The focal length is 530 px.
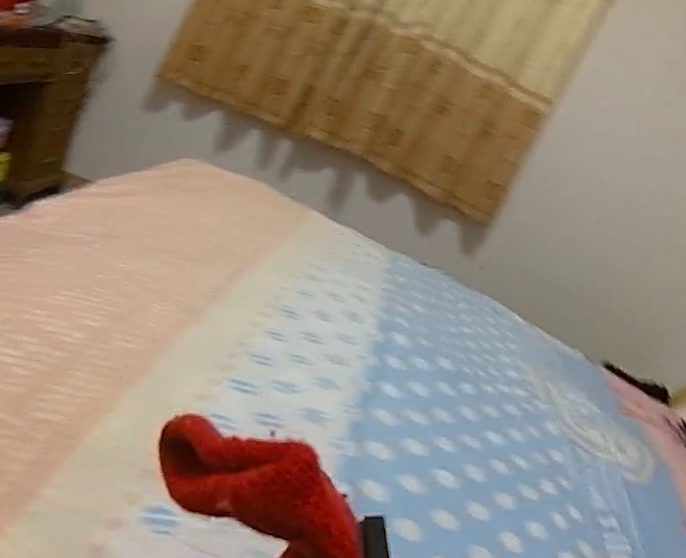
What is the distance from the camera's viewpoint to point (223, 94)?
6.874 ft

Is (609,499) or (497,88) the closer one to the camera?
(609,499)

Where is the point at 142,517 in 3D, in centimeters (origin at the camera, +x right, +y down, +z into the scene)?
(-15.6, 17.6, 35.0)

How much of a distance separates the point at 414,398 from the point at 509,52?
1755mm

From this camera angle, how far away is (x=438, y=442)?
2.126ft

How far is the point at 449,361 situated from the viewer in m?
0.894

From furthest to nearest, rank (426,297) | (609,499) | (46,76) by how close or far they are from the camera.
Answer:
(46,76), (426,297), (609,499)

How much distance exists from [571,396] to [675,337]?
4.463 ft

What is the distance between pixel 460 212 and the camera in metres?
2.163

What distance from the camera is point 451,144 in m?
2.082

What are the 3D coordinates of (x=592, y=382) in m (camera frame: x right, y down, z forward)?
(0.659, 0.248, 1.256)

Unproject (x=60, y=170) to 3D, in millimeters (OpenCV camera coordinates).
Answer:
(-1327, -585, 2236)

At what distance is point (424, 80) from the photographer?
6.621ft

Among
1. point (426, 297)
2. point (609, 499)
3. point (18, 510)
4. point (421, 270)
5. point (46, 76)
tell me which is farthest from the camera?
point (46, 76)

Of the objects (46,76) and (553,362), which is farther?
(46,76)

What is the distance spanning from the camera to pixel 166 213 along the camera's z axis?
92.0 cm

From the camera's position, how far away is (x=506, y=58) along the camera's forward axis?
6.417 feet

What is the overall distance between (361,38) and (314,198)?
28.51 inches

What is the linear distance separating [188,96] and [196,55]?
199 mm

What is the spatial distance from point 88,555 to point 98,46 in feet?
7.497

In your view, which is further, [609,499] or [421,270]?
[421,270]

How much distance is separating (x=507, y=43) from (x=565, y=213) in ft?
2.542

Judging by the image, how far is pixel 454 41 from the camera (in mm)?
1958
